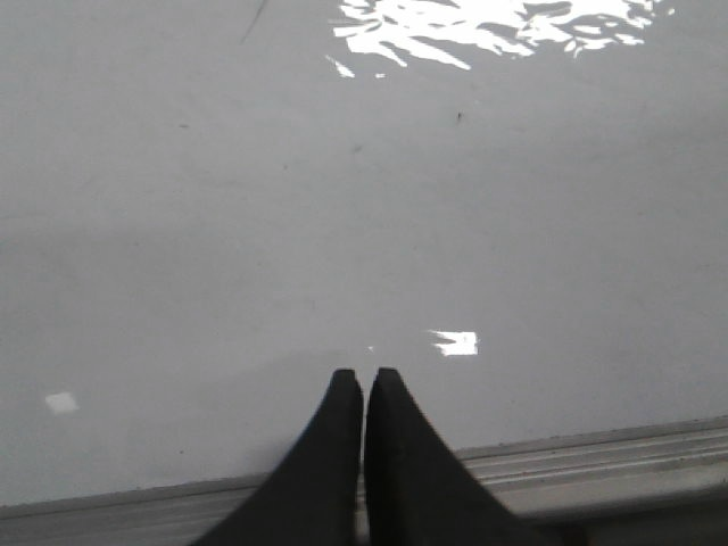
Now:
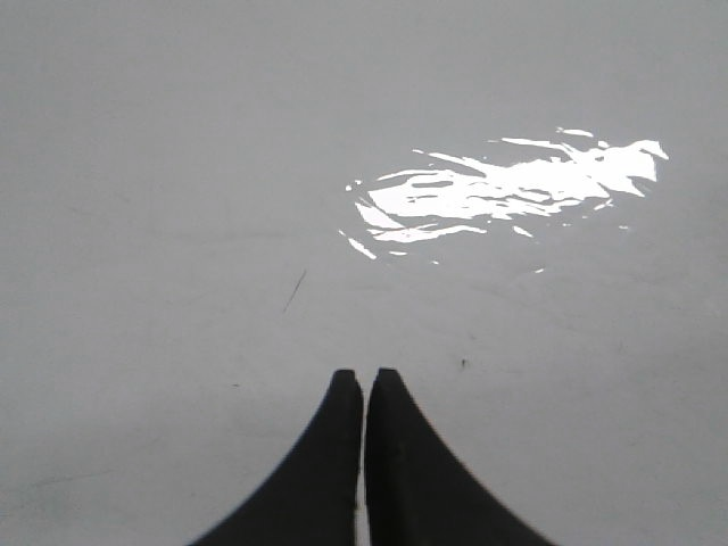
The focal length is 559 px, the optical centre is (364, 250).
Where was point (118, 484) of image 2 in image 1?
[47, 227]
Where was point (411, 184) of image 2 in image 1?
out of view
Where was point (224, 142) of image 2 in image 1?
out of view
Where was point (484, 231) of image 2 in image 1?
out of view
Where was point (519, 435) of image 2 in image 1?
[514, 198]
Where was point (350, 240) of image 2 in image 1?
out of view
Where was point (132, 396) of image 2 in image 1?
[56, 130]
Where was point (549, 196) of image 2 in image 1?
out of view
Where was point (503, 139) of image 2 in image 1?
out of view
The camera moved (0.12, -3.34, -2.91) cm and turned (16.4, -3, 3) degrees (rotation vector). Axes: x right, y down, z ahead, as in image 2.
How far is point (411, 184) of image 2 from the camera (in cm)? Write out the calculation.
Match in image 1: out of view, so can't triangulate
Depth ≈ 22.9 cm
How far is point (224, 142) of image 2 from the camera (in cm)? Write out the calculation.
Match in image 1: out of view, so can't triangulate
Depth ≈ 23.5 cm
